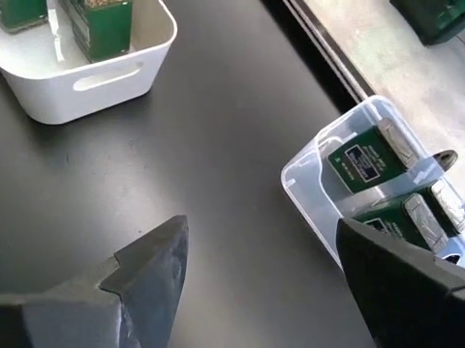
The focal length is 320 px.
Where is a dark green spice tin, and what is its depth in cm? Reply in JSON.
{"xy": [377, 156], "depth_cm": 33.0}
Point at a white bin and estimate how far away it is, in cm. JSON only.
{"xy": [64, 87], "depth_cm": 23.6}
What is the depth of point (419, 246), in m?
0.291
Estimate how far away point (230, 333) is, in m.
0.281
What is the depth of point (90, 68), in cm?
23.2
